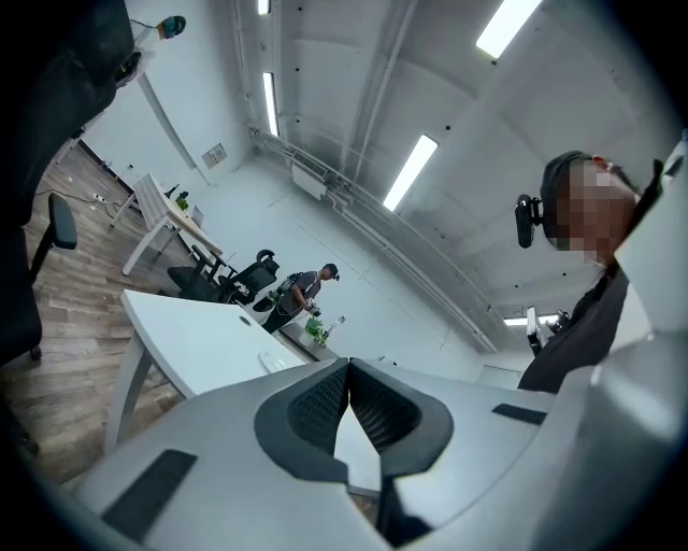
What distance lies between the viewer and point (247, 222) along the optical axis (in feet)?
10.379

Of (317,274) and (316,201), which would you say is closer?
(317,274)

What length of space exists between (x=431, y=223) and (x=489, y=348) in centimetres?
332.0

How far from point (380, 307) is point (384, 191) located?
2394mm

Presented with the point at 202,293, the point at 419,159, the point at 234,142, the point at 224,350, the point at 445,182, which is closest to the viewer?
the point at 224,350

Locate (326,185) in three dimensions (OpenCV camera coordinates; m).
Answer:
(-0.412, -1.855, 3.005)

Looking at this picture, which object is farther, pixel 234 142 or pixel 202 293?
pixel 234 142

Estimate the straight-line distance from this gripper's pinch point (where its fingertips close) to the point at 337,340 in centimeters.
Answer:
307.8

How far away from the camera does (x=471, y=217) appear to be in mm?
2405

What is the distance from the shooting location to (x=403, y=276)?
3527 mm

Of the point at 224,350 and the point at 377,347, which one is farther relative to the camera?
the point at 377,347

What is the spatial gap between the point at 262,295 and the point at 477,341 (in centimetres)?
531.0

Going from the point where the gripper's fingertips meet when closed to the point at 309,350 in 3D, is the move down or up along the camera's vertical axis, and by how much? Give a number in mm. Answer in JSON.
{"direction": "down", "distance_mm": 468}

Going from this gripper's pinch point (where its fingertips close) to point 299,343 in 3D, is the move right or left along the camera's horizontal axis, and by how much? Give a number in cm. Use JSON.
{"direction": "left", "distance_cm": 34.1}

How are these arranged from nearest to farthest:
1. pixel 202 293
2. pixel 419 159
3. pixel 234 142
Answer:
pixel 202 293 < pixel 419 159 < pixel 234 142

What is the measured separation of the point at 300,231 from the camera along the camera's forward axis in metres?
3.333

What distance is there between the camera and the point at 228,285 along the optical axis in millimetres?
1257

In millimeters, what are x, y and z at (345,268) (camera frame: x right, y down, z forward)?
(-22, -187, 3319)

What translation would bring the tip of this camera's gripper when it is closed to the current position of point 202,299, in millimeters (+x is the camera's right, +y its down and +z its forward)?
(-1196, 129, 967)

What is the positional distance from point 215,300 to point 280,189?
334.0cm

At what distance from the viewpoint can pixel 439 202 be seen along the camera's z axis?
2.602 meters

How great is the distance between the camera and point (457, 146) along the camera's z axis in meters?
1.665

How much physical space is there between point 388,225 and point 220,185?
4.355 meters

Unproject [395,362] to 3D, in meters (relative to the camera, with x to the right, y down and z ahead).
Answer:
(0.991, 1.737, 3.046)

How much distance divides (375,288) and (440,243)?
1798 mm

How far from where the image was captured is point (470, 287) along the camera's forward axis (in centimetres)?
321.4

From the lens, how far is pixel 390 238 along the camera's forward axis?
11.357ft
